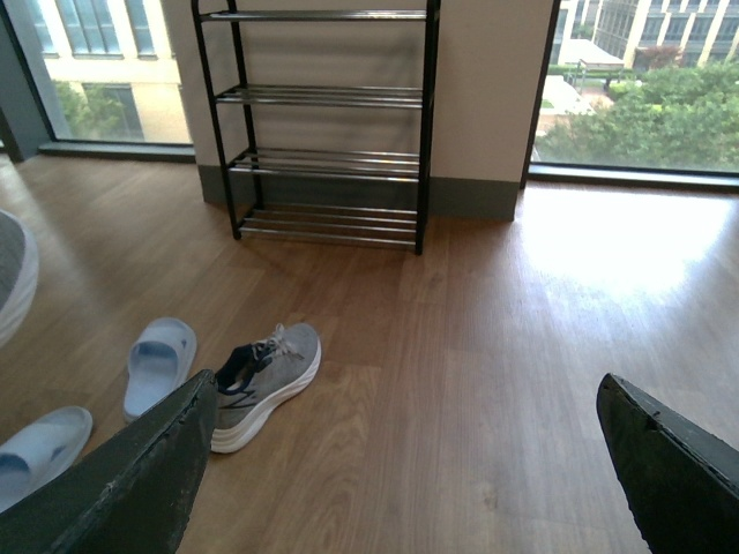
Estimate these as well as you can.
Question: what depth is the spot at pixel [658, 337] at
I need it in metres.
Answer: 0.91

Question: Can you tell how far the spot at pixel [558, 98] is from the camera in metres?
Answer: 1.57

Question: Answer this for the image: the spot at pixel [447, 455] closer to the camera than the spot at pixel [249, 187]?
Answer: Yes.

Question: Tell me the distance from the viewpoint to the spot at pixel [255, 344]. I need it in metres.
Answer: 0.77

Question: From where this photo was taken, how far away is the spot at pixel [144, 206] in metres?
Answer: 1.42

